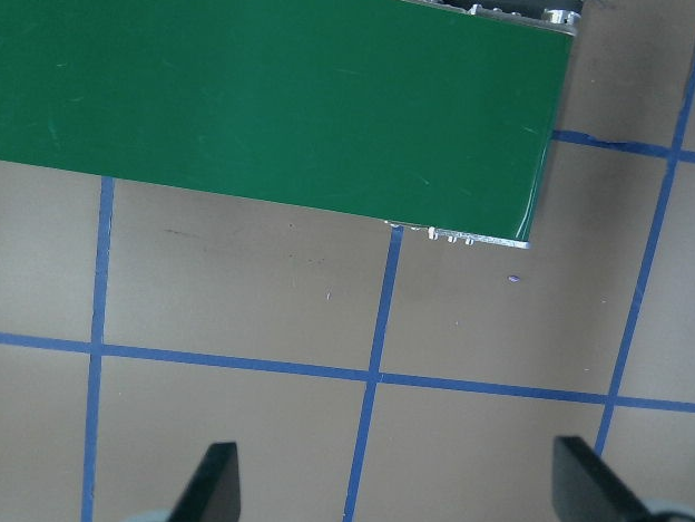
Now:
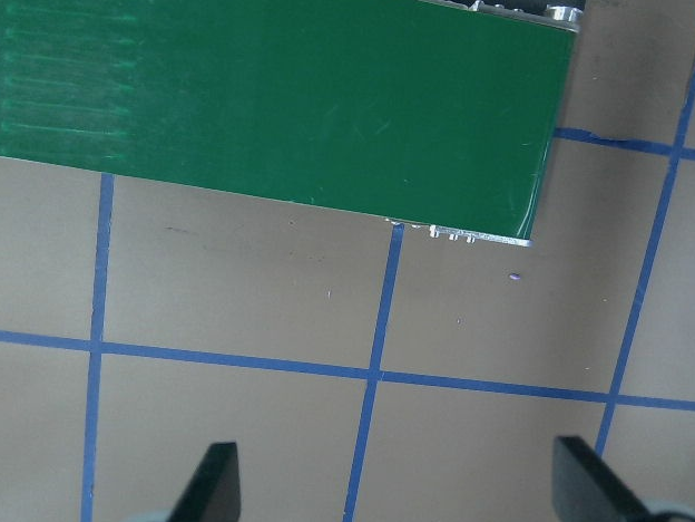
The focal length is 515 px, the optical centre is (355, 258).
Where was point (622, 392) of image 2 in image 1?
[620, 393]
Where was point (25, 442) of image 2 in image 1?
[25, 444]
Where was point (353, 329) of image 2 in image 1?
[353, 331]
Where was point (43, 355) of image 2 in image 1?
[44, 357]
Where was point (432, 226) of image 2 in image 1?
[431, 229]
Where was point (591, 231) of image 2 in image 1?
[590, 233]
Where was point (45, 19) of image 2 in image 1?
[45, 23]
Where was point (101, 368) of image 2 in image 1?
[102, 370]
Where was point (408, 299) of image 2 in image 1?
[407, 301]
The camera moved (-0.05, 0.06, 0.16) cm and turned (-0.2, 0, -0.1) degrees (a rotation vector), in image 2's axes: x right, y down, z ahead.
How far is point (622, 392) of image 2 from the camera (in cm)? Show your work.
In image 1: (620, 393)
Lens distortion: small
With the camera's turn undone = (620, 393) rotated by (0.2, 0, 0.1) degrees = (620, 392)
Parallax in x = 620 - 622 = -2 px, too small to triangulate
Estimated depth ~ 50.2 cm
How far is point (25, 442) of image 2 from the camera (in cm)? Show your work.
In image 1: (25, 444)
Lens distortion: small
With the camera's turn undone = (25, 444) rotated by (0.2, 0, 0.1) degrees = (25, 441)
Parallax in y = 441 - 442 = -1 px, too small to triangulate
Estimated depth ~ 45.6 cm
